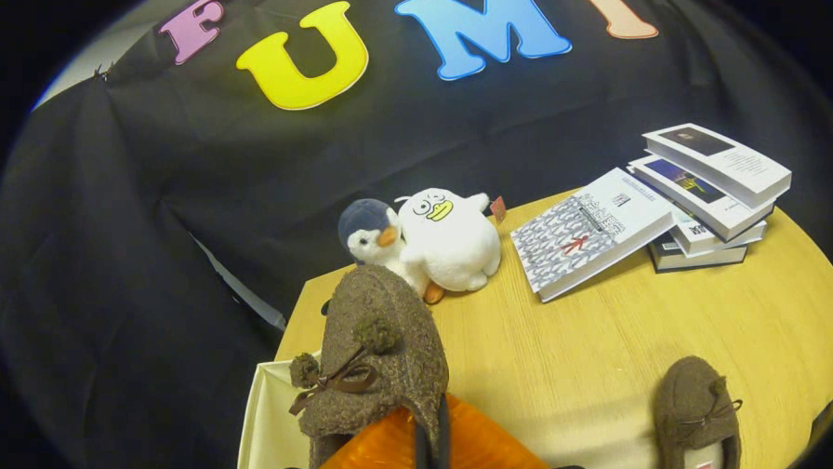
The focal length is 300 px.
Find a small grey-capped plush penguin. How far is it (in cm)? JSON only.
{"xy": [368, 230], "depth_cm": 43.7}
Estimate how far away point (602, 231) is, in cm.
39.3
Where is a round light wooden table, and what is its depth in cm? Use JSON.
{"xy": [573, 351], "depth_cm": 35.9}
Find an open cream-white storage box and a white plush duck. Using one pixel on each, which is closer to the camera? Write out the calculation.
Open cream-white storage box: at (264, 435), depth ≈ 25.4 cm
White plush duck: at (450, 239), depth ≈ 46.3 cm
Comparison: 25.4 < 46.3
Answer: open cream-white storage box
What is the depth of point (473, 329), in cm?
45.9
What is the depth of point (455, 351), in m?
0.445
